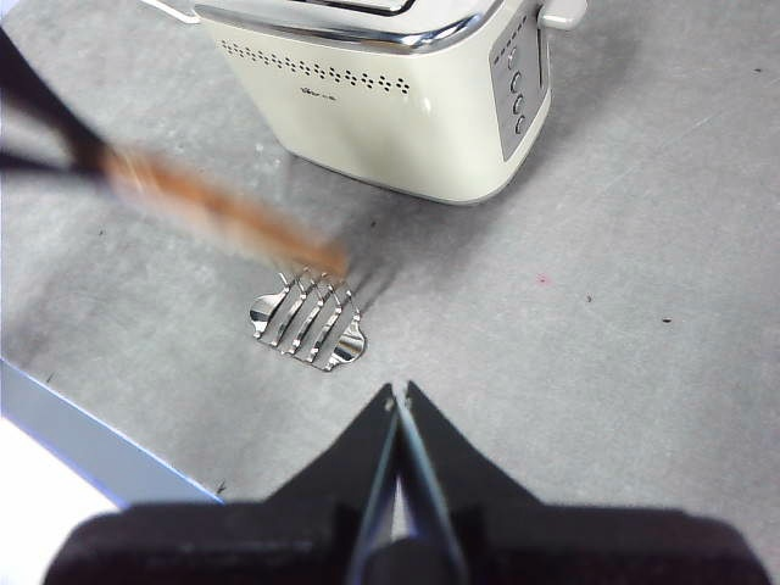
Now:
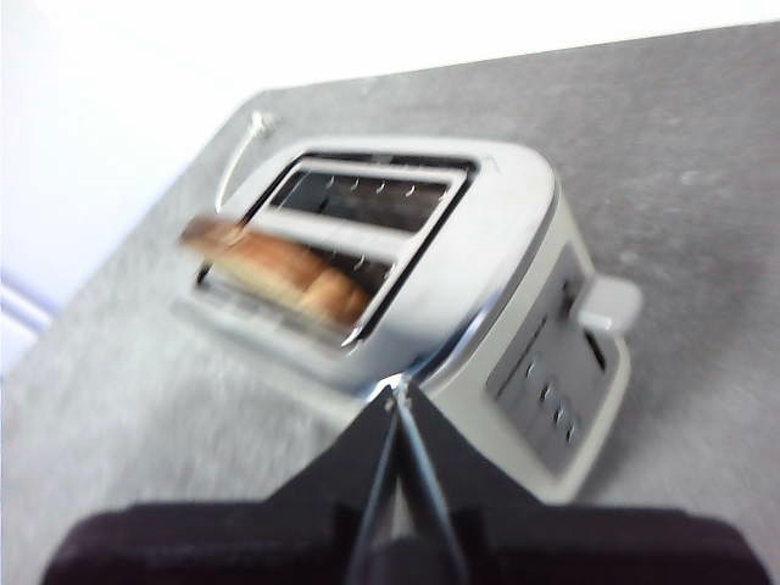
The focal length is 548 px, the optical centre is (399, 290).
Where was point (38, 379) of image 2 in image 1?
out of view
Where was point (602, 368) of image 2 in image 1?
[540, 83]
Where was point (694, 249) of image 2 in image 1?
[595, 29]
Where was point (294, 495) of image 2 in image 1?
on the gripper
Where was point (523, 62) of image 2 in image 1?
out of view
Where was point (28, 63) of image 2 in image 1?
out of view
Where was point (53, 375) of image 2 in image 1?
out of view
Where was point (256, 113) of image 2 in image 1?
out of view
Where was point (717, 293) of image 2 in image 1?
[608, 58]
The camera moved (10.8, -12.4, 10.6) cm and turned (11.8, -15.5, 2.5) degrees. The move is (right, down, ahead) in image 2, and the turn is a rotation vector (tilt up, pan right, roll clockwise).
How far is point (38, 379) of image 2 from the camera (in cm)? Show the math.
Match in image 1: out of view, so can't triangulate
Depth ≈ 79.0 cm
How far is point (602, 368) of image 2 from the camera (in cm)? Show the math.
Match in image 1: (540, 83)
Lens distortion: small
Corrected for the turn = (540, 83) rotated by (-11.8, 15.5, -2.5) degrees = (693, 180)
Disparity in y = 180 - 368 = -188 px
Pixels from centre = 180 - 290 = -110 px
Depth = (focal length · move down - pixels from centre · move ahead) / disparity = (548 · (-12.4) - (-110) · 10.6) / (-188) = (-6795.2 - (-1166)) / (-188) = -5629.2 / (-188) = 29.9 cm
